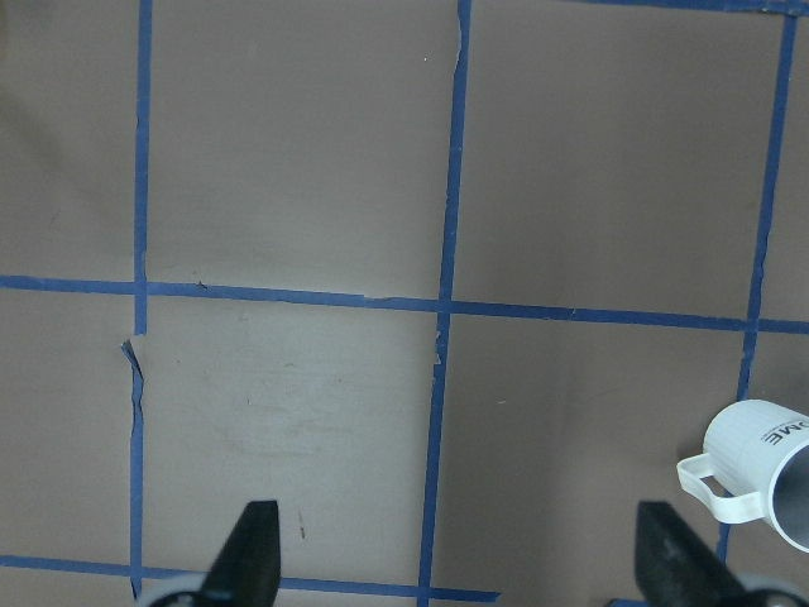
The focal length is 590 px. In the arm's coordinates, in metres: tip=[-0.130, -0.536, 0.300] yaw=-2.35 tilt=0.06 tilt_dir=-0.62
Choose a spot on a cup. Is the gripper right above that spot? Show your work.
Cup: at (771, 469)
Going straight down, the gripper lands at: (430, 357)
Gap right in the image ~ 0.215 m
Gap up in the image ~ -0.063 m
Image right, in the arm's axes = (cos(yaw), sin(yaw)) = (cos(-2.35), sin(-2.35)) = (-0.703, -0.711)
Image up, in the arm's axes = (-sin(yaw), cos(yaw)) = (0.711, -0.703)
Move = gap right * image right + gap up * image up = 0.215 * (-0.703, -0.711) + (-0.063) * (0.711, -0.703) = (-0.196, -0.109) m
New position = tip + move = (-0.130, -0.536) + (-0.196, -0.109) = (-0.326, -0.645) m
Distance to move = sqrt((-0.196)**2 + (-0.109)**2) = 0.224 m
Lined up (within 0.02 m)? 0.224 >= 0.02, so no
